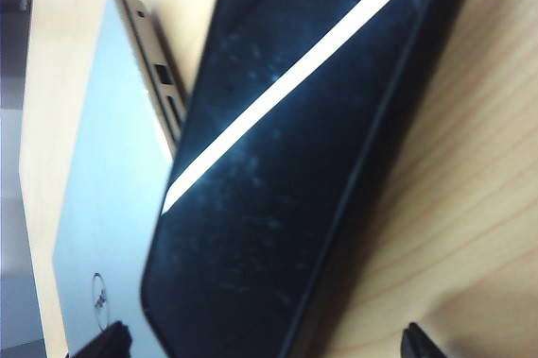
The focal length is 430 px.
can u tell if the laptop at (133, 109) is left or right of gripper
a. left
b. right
a
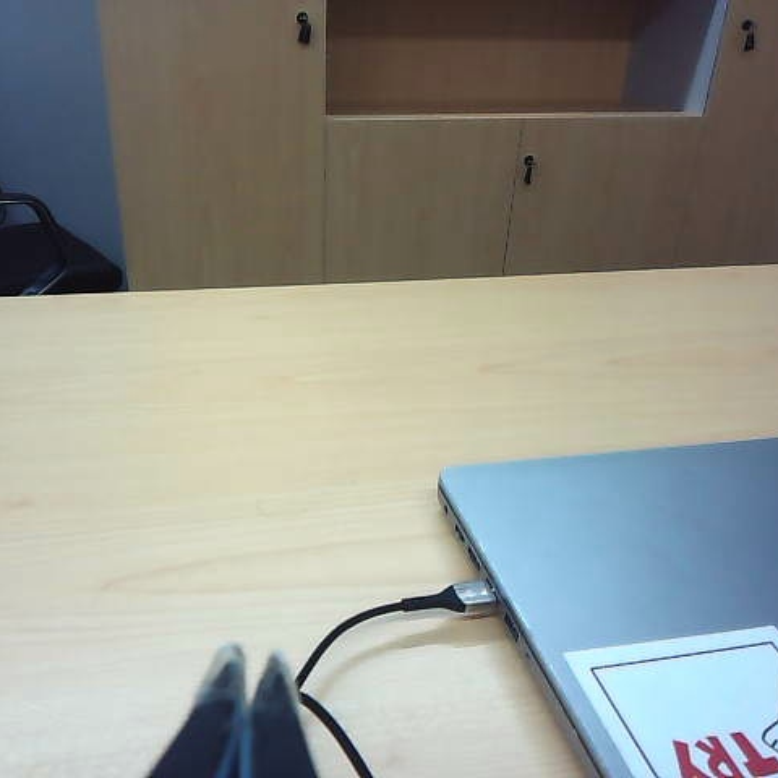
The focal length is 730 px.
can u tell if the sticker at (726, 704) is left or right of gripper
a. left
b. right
b
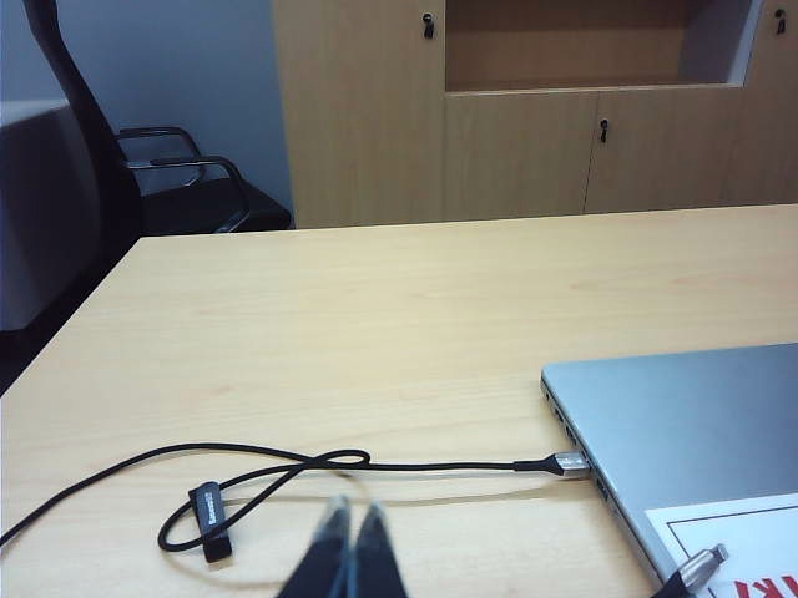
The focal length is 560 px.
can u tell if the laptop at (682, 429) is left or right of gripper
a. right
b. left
a
